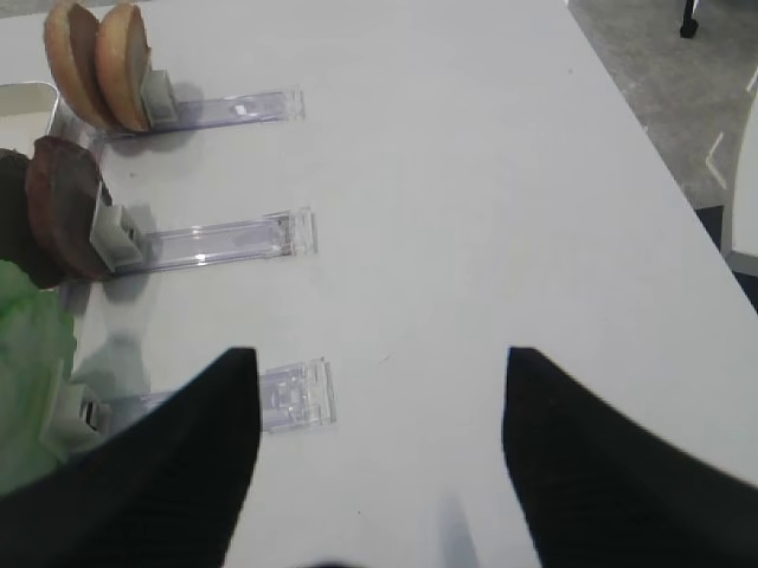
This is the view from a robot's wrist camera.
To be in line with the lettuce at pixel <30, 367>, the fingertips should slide 15.5 cm left.
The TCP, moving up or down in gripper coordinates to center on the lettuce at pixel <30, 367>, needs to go 6.2 cm down.
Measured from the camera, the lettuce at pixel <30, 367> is 25.8 cm away.
